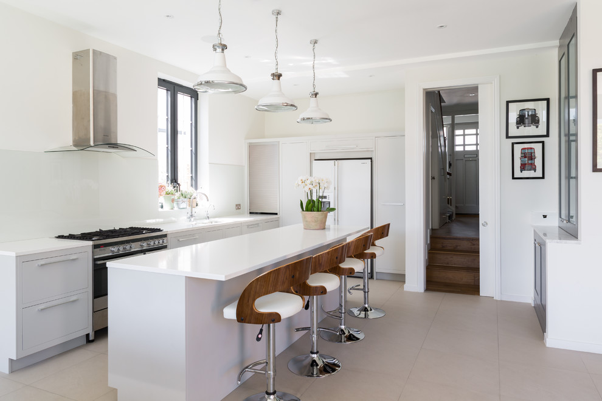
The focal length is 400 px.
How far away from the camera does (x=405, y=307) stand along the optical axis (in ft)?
14.6

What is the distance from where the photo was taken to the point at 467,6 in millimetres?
3465

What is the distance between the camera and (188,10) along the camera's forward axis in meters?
3.47

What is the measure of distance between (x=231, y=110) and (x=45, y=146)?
9.81 ft

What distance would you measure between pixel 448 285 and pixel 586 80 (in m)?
3.00

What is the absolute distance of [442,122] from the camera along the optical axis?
790 cm

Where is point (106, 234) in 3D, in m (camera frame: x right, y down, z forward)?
(-1.80, 0.31, 3.72)

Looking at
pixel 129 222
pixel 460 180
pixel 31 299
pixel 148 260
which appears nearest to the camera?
pixel 148 260

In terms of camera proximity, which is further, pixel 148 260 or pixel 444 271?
pixel 444 271

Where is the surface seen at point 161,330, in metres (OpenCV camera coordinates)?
(-0.78, 0.73, 2.26)

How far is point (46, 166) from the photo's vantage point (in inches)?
142

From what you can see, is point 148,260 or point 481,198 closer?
point 148,260

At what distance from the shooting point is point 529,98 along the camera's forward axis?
455cm

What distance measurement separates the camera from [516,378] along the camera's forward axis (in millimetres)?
2768

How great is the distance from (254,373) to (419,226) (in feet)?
9.81

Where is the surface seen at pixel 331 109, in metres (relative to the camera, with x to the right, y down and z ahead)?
(0.49, -1.48, 6.56)

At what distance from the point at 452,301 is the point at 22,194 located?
449cm

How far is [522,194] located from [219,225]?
3.55m

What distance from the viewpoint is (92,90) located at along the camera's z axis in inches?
146

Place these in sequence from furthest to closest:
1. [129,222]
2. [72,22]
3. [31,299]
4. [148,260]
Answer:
[129,222]
[72,22]
[31,299]
[148,260]

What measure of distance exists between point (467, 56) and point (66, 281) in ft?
15.4

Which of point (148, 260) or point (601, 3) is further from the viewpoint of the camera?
point (601, 3)

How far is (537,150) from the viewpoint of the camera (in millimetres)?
4477
